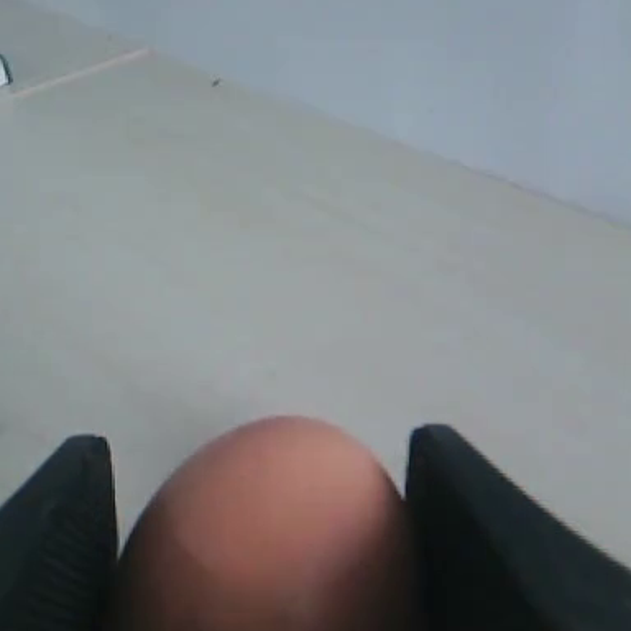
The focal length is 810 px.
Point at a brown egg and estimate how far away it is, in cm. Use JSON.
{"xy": [270, 569], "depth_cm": 9.4}
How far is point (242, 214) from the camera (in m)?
0.520
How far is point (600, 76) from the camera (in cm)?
44.0
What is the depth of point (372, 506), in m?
0.104
